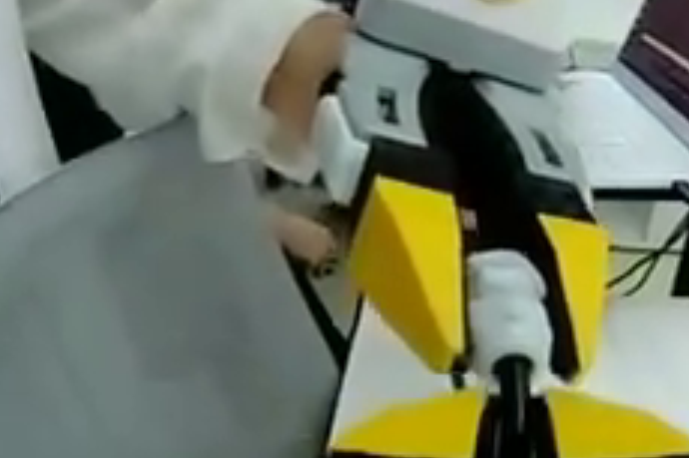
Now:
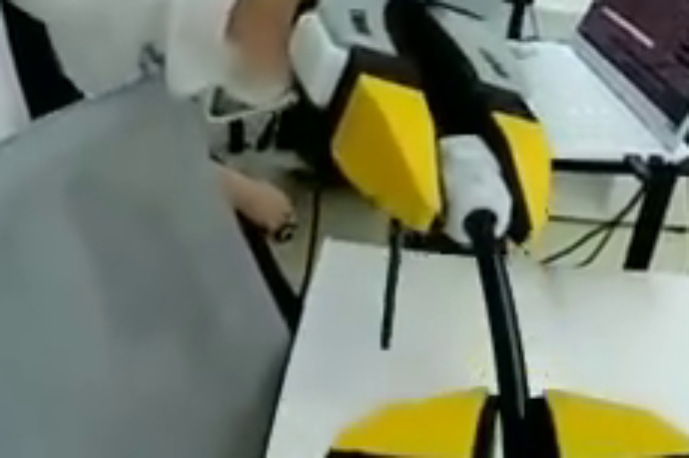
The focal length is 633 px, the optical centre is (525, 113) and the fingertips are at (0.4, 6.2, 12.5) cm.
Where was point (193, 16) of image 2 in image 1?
[226, 84]
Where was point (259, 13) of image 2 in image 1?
[292, 84]
